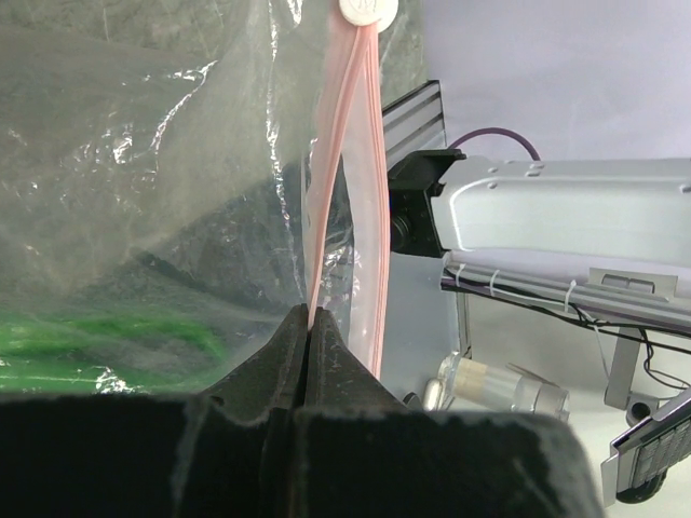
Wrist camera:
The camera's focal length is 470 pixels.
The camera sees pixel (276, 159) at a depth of 41.3 centimetres.
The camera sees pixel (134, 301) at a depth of 32.2 centimetres.
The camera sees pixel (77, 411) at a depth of 3.3 centimetres.
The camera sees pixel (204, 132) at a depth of 35.0 centimetres.
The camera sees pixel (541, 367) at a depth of 88.8 centimetres.
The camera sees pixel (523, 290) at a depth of 69.0 centimetres.
